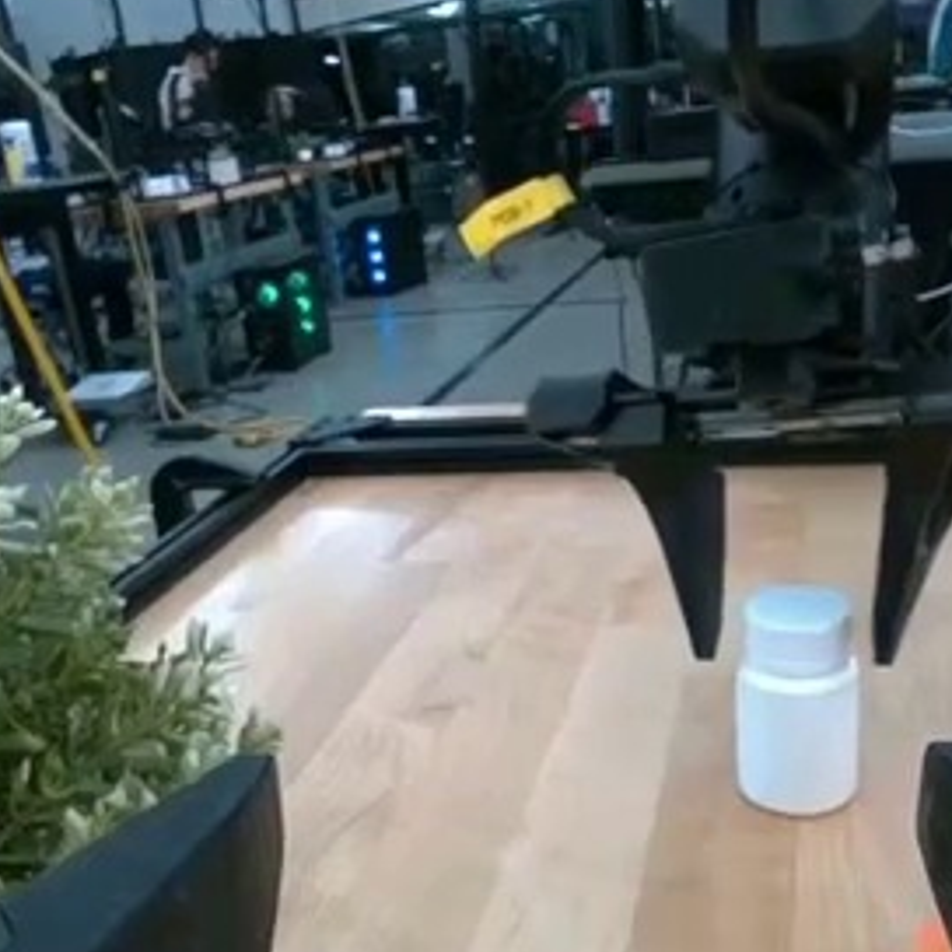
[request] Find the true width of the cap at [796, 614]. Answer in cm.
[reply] Approximately 3.3 centimetres.
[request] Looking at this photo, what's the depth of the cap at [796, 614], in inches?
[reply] Roughly 14.5 inches from the viewpoint.
